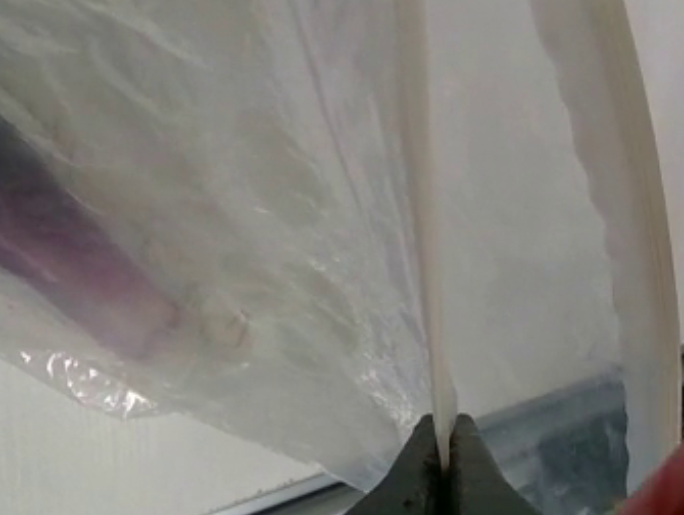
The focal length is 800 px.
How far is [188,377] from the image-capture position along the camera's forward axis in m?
0.343

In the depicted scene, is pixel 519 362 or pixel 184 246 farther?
pixel 519 362

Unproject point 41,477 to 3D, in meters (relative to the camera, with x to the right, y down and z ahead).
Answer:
(-0.121, 0.089, 0.331)

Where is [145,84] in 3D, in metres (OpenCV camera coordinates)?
(-0.072, -0.063, 0.312)

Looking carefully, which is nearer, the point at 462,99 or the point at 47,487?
the point at 47,487

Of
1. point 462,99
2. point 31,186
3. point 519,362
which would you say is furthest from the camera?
point 519,362

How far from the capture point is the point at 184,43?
314 mm

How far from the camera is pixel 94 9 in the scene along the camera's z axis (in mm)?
296

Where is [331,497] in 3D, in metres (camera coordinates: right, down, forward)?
(-0.006, 0.133, 0.436)

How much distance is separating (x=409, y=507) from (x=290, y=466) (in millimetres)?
325

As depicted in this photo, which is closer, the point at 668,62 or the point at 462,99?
the point at 462,99

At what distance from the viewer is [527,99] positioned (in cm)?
45.2

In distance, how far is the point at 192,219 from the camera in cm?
32.9

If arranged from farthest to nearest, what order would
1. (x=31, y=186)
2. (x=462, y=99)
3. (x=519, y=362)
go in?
(x=519, y=362) > (x=462, y=99) > (x=31, y=186)

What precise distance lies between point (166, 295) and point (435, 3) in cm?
19.3

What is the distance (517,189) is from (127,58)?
9.39 inches

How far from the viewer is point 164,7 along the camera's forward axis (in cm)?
30.7

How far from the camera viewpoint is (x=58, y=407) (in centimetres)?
32.9

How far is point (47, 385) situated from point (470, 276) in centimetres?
23.1

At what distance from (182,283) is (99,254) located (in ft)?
0.113

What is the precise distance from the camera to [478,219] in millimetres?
448

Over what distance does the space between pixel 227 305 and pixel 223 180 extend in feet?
0.167

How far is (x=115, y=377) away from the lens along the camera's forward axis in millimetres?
332
